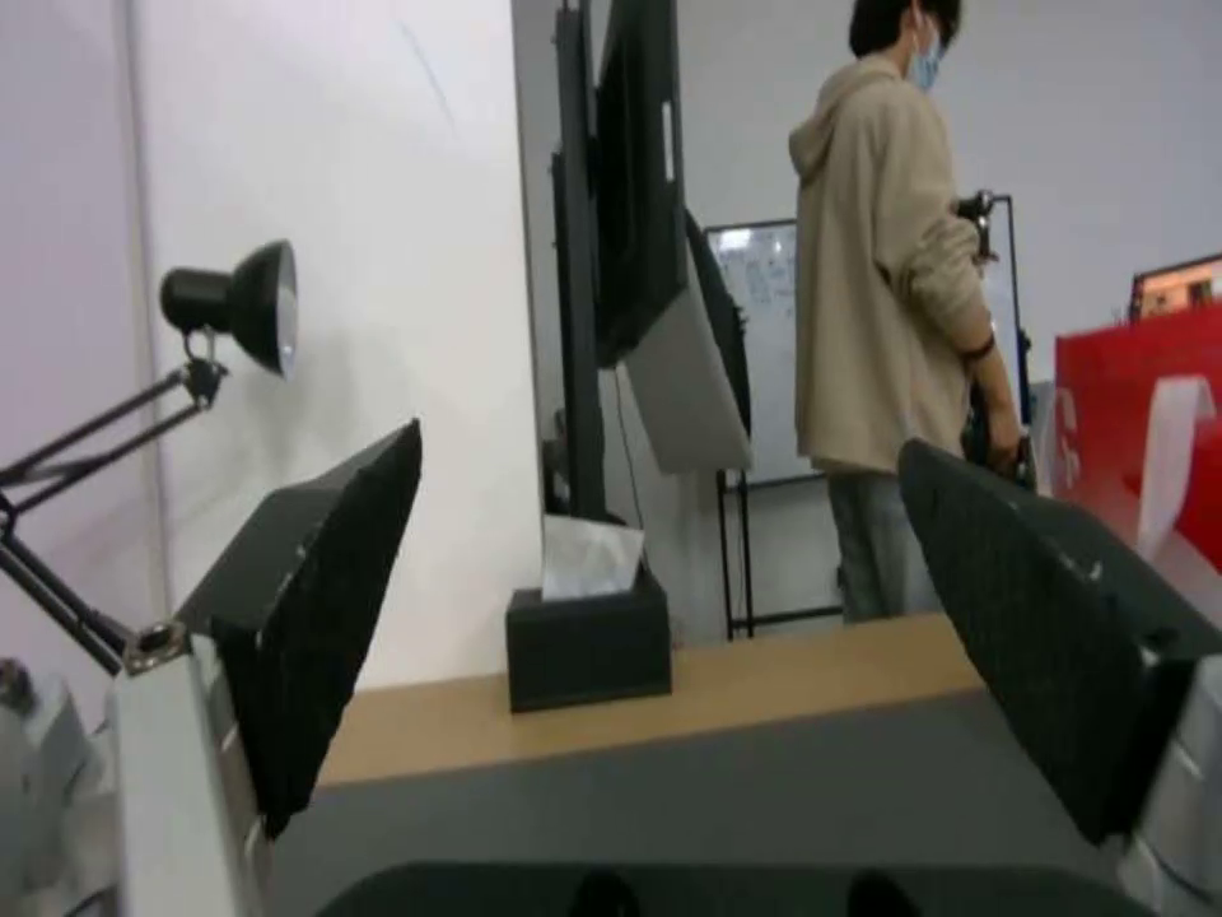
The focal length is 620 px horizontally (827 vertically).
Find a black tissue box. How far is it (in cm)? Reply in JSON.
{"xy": [579, 651], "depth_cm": 74.7}
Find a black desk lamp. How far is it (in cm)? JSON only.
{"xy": [248, 303], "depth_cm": 69.7}
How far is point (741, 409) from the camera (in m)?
1.986
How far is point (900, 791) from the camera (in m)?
0.508
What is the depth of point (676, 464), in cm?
223.4
